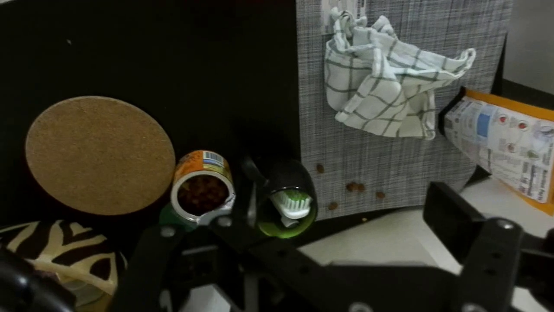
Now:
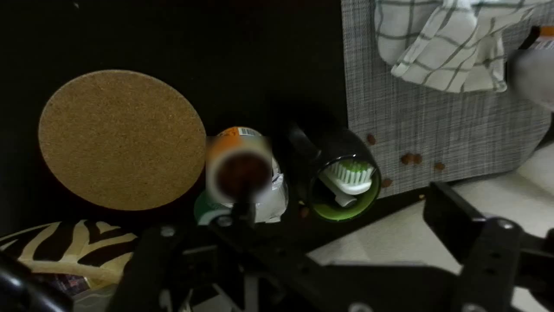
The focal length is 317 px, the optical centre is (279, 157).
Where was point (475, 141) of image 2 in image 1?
[412, 175]
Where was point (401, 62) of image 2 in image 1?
[343, 111]
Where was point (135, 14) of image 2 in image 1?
[119, 53]
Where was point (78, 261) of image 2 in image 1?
[52, 261]
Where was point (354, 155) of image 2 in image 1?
[296, 186]
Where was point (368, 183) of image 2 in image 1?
[306, 209]
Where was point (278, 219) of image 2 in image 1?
hidden
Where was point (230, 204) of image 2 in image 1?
[189, 217]
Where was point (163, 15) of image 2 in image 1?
[144, 55]
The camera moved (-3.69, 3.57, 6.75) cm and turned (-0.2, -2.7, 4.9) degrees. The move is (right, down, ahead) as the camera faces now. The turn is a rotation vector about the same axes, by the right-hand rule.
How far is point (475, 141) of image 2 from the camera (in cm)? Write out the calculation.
Match in image 1: (412, 175)
Lens distortion: small
With the camera's turn undone = (412, 175) rotated by (0.2, 2.7, -4.9) degrees = (431, 162)
Shift in x = 431 - 475 = -44 px
Pixels from centre = 431 - 279 = 152 px
Depth = (focal length × move right - pixels from centre × move ahead) / shift = (317 × (-3.69) - 152 × 6.75) / (-44) = (-1169.73 - 1026) / (-44) = -2195.73 / (-44) = 49.9 cm
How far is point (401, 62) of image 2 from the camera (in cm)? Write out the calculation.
Match in image 1: (343, 111)
Lens distortion: small
With the camera's turn undone = (343, 111) rotated by (0.2, 2.7, -4.9) degrees = (354, 103)
Shift in x = 354 - 401 = -47 px
Pixels from centre = 354 - 279 = 75 px
Depth = (focal length × move right - pixels from centre × move ahead) / shift = (317 × (-3.69) - 75 × 6.75) / (-47) = (-1169.73 - 506.25) / (-47) = -1675.98 / (-47) = 35.7 cm
